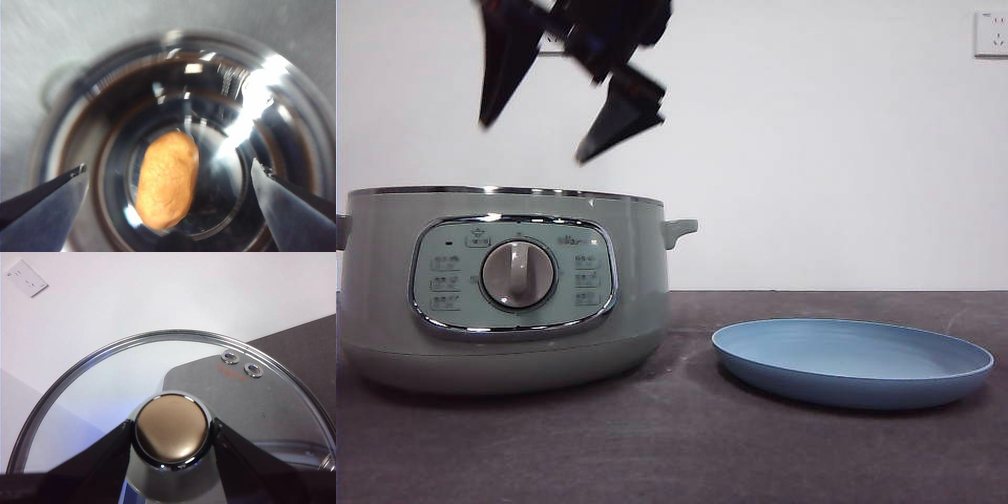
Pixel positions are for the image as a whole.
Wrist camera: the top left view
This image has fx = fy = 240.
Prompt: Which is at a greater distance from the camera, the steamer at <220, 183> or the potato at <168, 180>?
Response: The steamer.

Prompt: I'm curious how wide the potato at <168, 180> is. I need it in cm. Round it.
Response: About 5 cm.

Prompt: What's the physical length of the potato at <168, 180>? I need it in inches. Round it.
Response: About 3 in.

